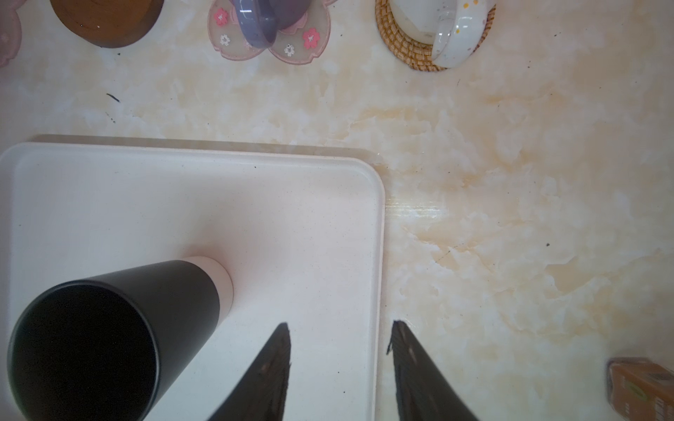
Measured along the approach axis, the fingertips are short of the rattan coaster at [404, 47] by 7.6 in.
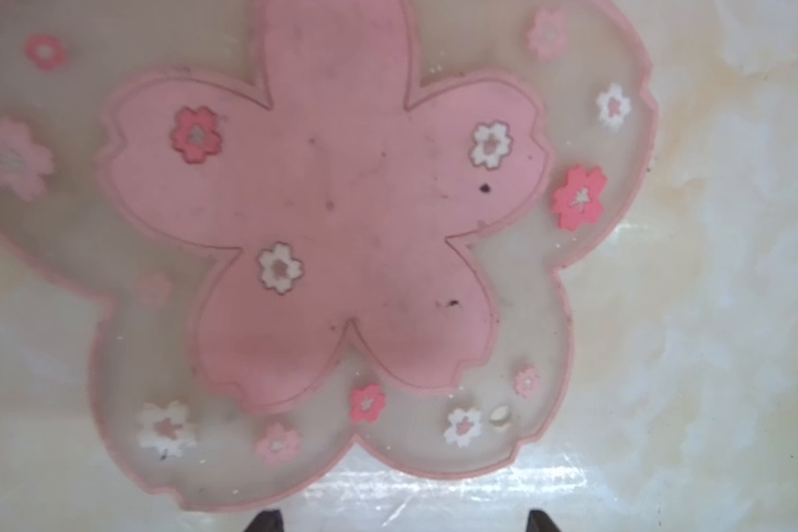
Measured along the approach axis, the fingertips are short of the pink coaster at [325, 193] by 1.6 in.
